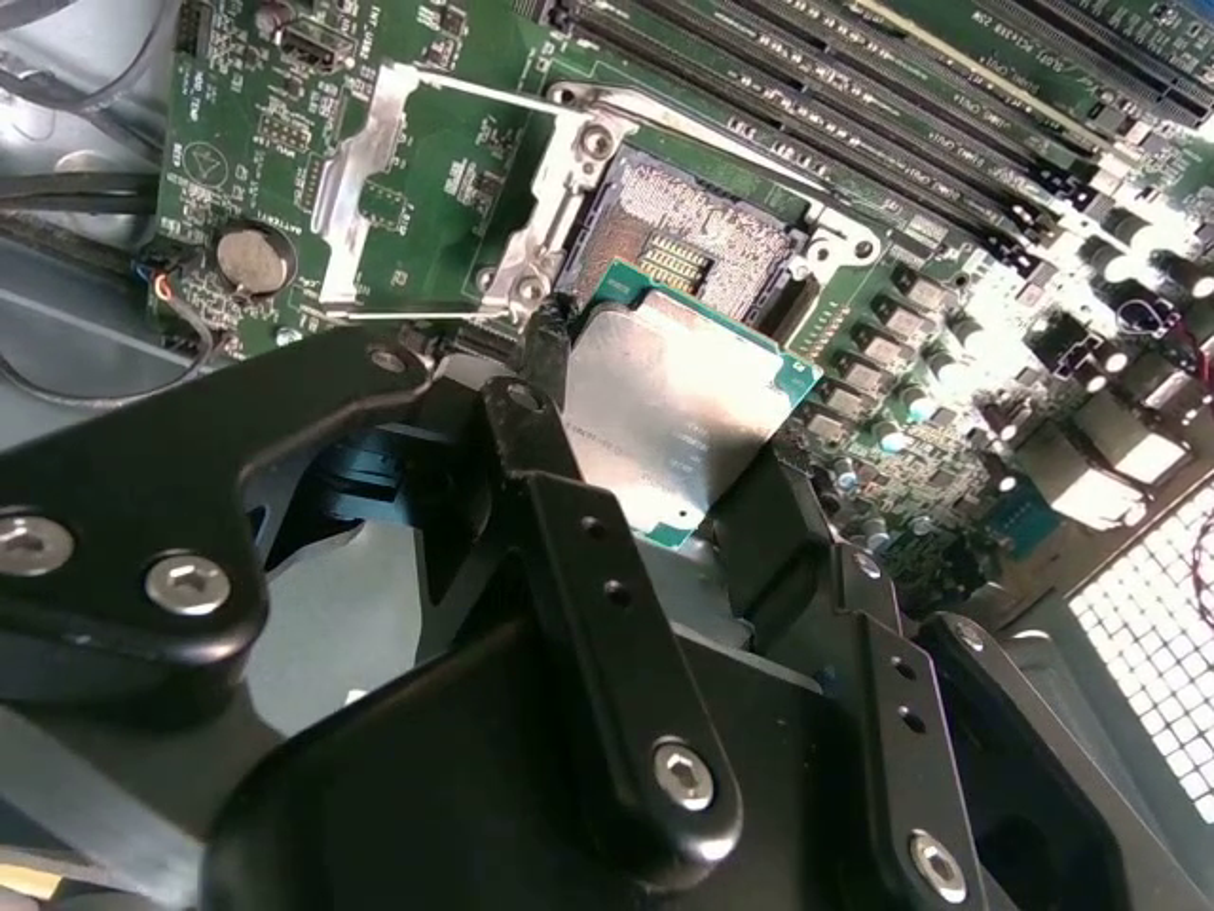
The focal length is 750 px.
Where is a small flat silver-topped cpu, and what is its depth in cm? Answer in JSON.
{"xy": [683, 407], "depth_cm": 14.6}
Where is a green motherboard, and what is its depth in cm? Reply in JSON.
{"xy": [285, 133], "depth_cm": 20.3}
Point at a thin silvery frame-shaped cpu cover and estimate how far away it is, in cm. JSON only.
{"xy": [348, 196], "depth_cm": 21.2}
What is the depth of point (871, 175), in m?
0.20
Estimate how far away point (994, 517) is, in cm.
27.2
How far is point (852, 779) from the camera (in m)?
0.08
